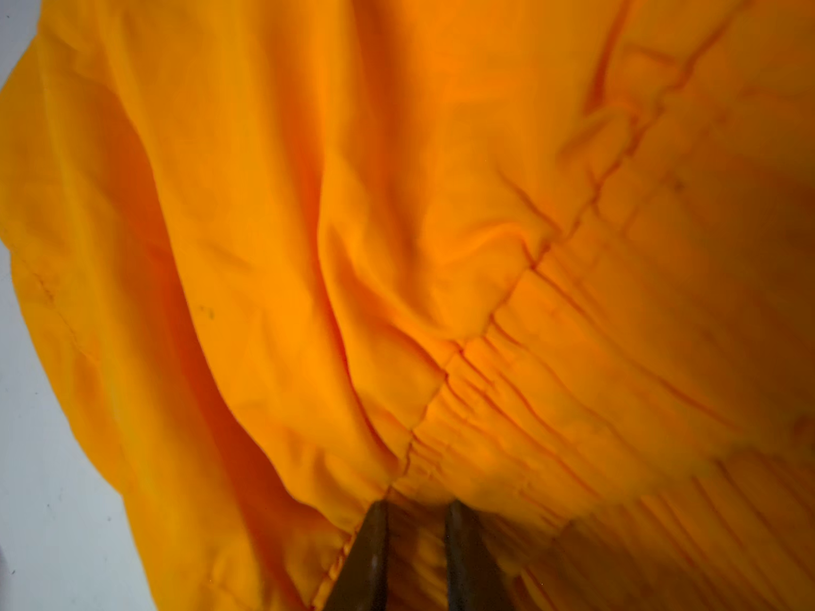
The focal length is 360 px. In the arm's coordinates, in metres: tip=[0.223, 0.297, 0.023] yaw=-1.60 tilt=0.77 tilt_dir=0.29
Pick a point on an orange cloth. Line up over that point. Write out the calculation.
Orange cloth: at (520, 256)
Where the gripper would land: (413, 519)
Offset right in the picture: about 0.031 m
Offset up in the picture: about 0.057 m
Picture right, in the arm's axes = (cos(yaw), sin(yaw)) = (cos(-1.60), sin(-1.60)) = (-0.029, -1.000)
Picture up, in the arm's axes = (-sin(yaw), cos(yaw)) = (1.000, -0.029)
Move = offset right * picture right + offset up * picture up = 0.031 * (-0.029, -1.000) + 0.057 * (1.000, -0.029) = (0.056, -0.033) m
Target = tip + move = (0.223, 0.297) + (0.056, -0.033) = (0.279, 0.264) m
Distance to move = sqrt(0.056^2 + (-0.033)^2) = 0.065 m
Lined up before moving (within 0.02 m)? 0.065 >= 0.02, so no
